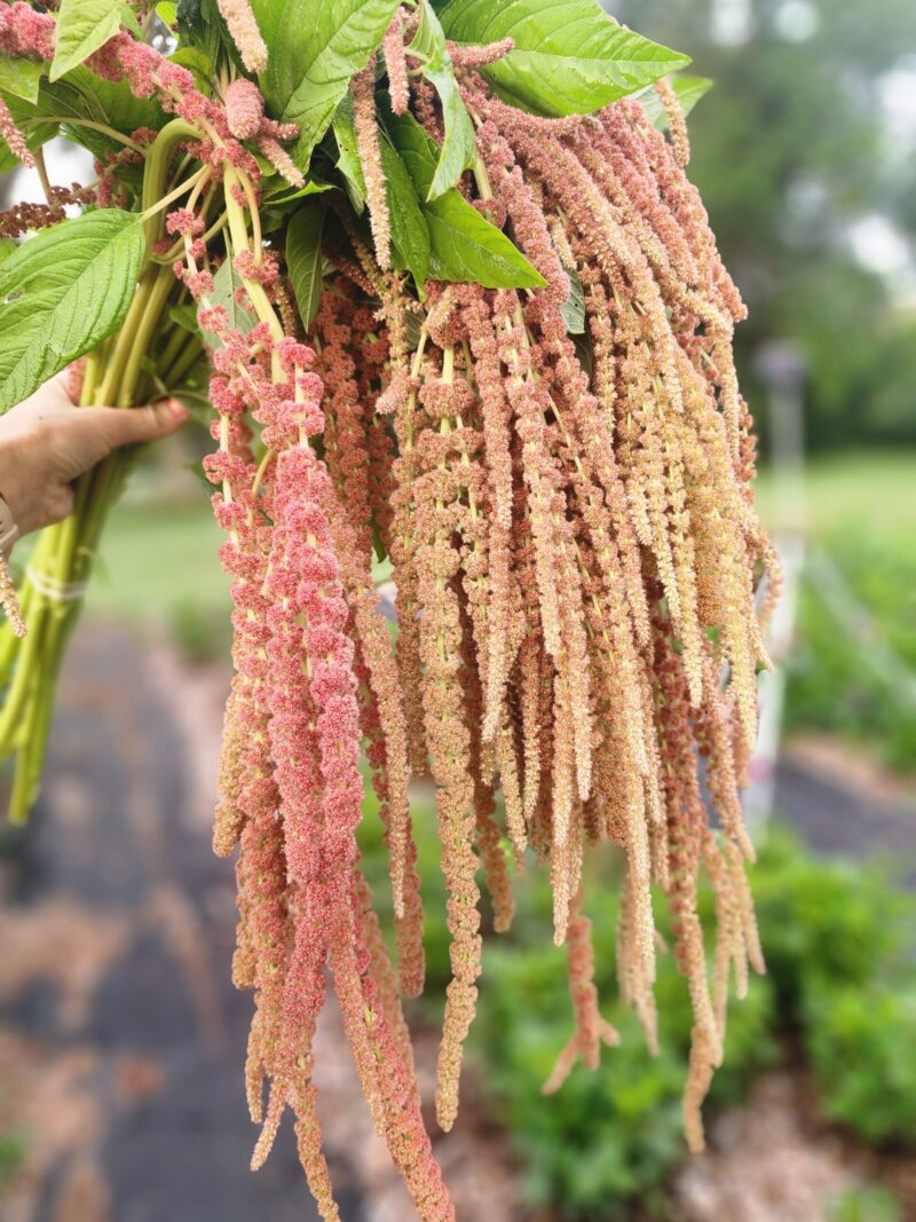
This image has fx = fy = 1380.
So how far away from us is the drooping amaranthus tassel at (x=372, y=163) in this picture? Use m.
The drooping amaranthus tassel at (x=372, y=163) sits about 0.753 m away.
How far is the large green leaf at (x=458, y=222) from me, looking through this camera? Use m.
Close to 0.765 m.
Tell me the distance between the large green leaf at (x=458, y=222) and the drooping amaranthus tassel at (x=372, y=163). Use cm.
They're about 5.6 cm apart.
